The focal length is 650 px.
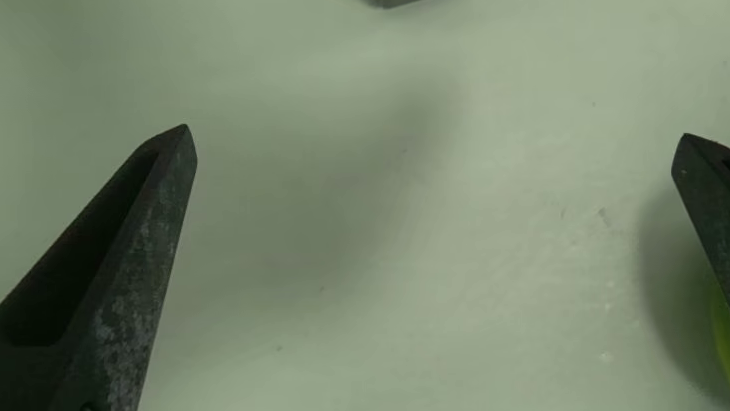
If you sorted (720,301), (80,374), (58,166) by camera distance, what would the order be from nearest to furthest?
1. (80,374)
2. (720,301)
3. (58,166)

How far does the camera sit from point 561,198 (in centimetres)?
21.3

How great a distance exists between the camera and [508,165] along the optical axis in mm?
212

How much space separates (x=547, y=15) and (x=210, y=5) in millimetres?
112

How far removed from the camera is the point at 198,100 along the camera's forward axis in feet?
0.69

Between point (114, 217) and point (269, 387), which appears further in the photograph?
point (269, 387)

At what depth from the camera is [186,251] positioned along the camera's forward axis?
0.21 meters

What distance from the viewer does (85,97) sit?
20.9cm

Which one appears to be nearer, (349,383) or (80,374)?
(80,374)

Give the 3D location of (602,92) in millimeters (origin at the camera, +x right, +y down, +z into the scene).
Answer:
(80, -38, 212)

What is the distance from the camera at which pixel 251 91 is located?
0.21 meters

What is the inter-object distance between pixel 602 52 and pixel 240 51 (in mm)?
121

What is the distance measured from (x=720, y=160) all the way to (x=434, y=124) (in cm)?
11.3

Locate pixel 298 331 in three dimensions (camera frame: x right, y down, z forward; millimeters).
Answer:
(-21, 41, 212)

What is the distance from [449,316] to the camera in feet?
0.70

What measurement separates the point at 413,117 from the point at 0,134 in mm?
134

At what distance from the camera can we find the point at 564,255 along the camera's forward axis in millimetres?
213

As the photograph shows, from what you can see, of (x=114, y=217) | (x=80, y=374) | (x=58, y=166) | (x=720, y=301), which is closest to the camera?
(x=80, y=374)

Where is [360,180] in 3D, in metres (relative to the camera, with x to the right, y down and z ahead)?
(-0.001, -0.008, 0.212)

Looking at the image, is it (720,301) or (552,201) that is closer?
(720,301)

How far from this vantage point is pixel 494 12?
8.31 inches

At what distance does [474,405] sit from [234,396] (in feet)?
0.26
